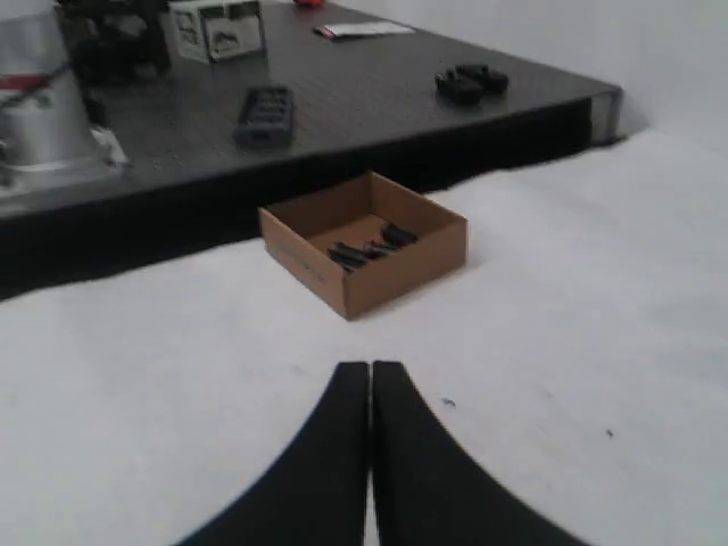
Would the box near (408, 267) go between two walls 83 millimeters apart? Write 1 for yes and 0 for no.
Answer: 0
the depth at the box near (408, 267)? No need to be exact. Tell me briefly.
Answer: The box near (408, 267) lies at roughly 509 millimeters from the camera.
